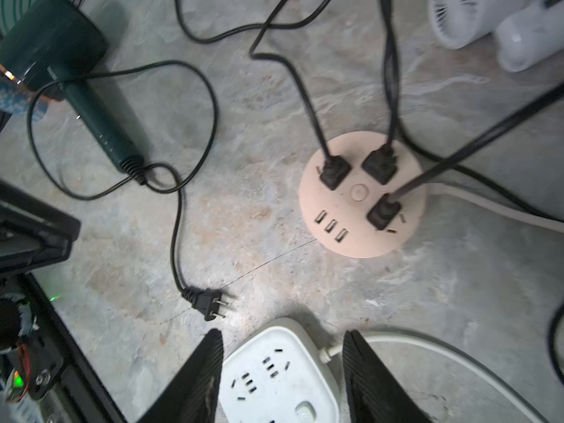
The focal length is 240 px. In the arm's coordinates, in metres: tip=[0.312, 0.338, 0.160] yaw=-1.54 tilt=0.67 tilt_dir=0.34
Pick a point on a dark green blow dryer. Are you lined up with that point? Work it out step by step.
Dark green blow dryer: pixel (99, 117)
Spot straight below the gripper: (314, 289)
Error right in the picture ≈ -0.261 m
Error up in the picture ≈ 0.187 m
Picture right, in the arm's axes = (cos(yaw), sin(yaw)) = (cos(-1.54), sin(-1.54)) = (0.031, -1.000)
Picture up, in the arm's axes = (-sin(yaw), cos(yaw)) = (1.000, 0.031)
Move = error right × picture right + error up × picture up = -0.261 × (0.031, -1.000) + 0.187 × (1.000, 0.031) = (0.179, 0.267) m
Target = tip + move = (0.312, 0.338) + (0.179, 0.267) = (0.491, 0.605) m
Length of the move = √(0.179² + 0.267²) = 0.321 m
Lined up (within 0.02 m)? 0.321 ≥ 0.02, so no
